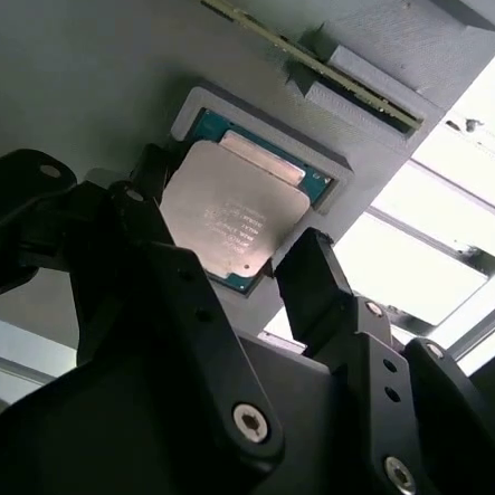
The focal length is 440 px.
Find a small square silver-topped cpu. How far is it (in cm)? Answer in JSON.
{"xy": [228, 210], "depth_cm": 14.2}
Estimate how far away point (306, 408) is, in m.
0.078
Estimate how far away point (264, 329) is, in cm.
19.6
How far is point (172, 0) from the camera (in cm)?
12.6
